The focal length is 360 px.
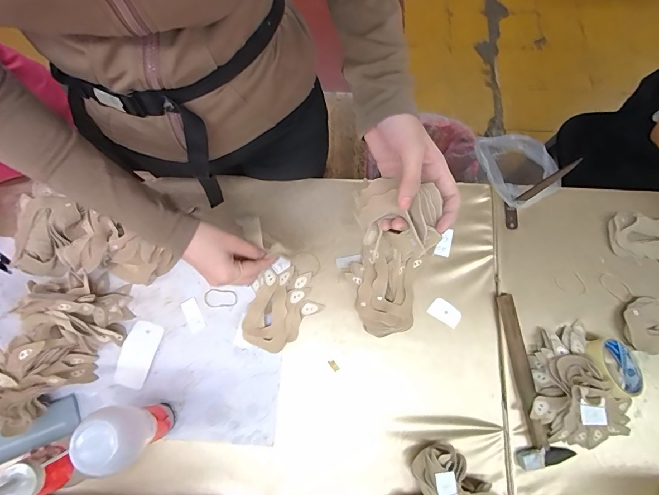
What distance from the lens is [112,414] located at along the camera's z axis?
40.6cm

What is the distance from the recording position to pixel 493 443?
1.788 ft

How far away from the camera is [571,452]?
0.535 meters

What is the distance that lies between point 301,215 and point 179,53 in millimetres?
348

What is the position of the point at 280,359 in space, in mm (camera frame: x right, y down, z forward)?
(-78, 178, 572)

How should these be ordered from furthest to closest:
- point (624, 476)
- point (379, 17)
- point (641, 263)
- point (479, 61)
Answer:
point (479, 61)
point (641, 263)
point (624, 476)
point (379, 17)

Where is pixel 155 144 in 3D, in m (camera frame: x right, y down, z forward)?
(-0.202, -0.120, 0.418)

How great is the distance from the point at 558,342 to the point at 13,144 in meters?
0.734

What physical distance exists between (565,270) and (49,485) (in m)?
0.799

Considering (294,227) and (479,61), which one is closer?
(294,227)

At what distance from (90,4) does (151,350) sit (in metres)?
0.492

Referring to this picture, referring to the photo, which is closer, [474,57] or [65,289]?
[65,289]

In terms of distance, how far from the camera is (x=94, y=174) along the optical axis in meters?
0.378

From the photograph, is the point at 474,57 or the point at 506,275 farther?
the point at 474,57

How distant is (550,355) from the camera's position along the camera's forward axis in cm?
55.2

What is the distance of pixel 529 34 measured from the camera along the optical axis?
1.467 meters

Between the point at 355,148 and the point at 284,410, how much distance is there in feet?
1.999

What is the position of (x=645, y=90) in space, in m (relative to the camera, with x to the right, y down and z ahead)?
(0.654, -0.325, 0.742)

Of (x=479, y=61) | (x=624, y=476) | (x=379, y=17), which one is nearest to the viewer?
(x=379, y=17)

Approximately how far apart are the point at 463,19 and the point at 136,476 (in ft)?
6.046

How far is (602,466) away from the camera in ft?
1.750

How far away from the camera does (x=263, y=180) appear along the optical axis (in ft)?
2.119

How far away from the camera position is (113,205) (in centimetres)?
38.6
